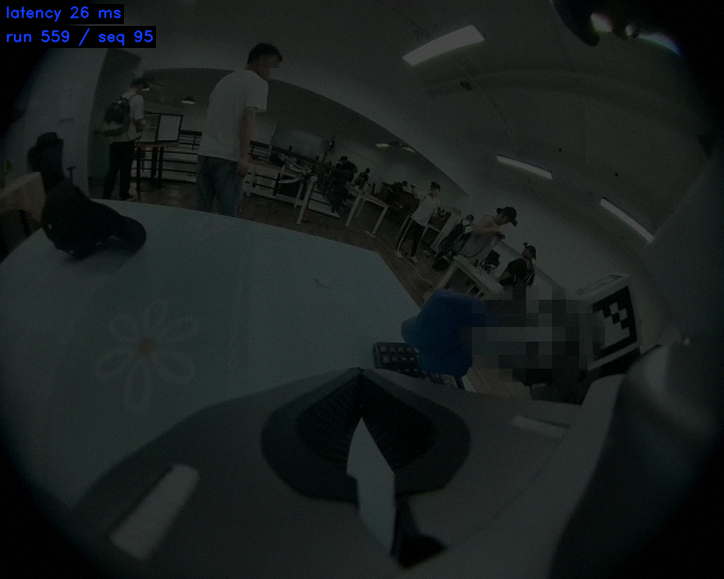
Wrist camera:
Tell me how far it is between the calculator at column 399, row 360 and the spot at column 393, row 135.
413 centimeters

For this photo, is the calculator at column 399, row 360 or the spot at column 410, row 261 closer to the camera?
the calculator at column 399, row 360

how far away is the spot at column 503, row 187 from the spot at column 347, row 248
529 centimeters

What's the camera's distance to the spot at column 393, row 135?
280 centimeters

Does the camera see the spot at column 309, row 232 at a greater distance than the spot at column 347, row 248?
yep

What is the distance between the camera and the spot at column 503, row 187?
332 centimeters

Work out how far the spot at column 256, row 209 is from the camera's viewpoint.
229 centimeters

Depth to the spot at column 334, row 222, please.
331 centimeters

